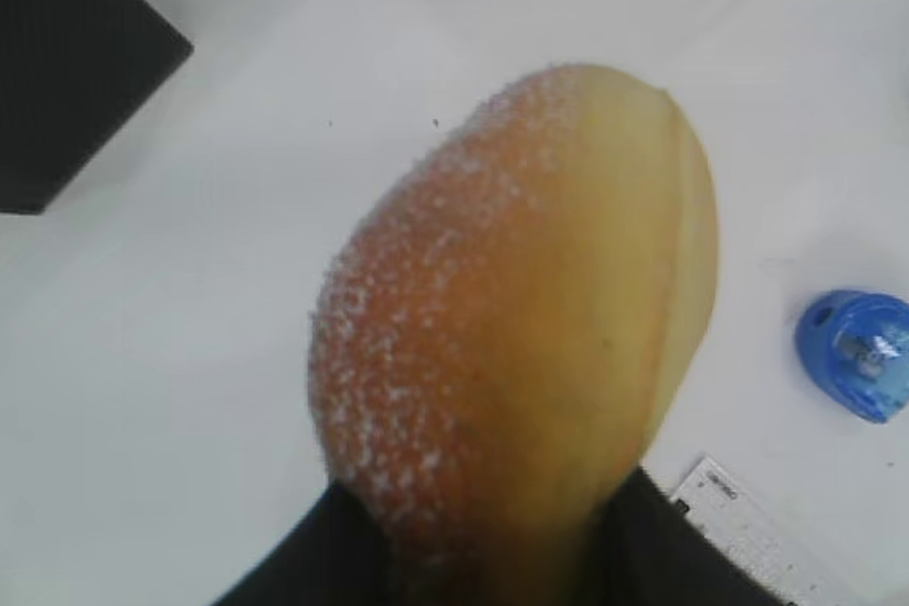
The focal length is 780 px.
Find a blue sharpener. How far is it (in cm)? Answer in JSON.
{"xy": [868, 351], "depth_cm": 24.1}
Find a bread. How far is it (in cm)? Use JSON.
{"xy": [516, 359], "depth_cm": 8.7}
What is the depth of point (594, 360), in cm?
9.0
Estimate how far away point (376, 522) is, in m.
0.090
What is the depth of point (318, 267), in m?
0.245
